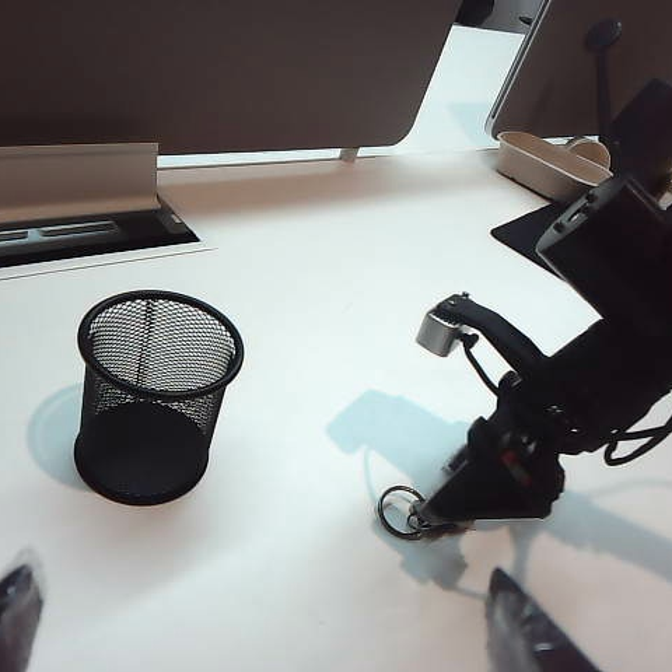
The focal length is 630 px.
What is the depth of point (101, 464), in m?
0.38
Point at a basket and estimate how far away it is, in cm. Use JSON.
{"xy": [156, 395], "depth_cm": 32.6}
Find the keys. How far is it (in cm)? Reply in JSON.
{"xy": [402, 511], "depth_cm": 43.4}
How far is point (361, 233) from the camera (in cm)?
74.4
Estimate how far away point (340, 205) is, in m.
0.79
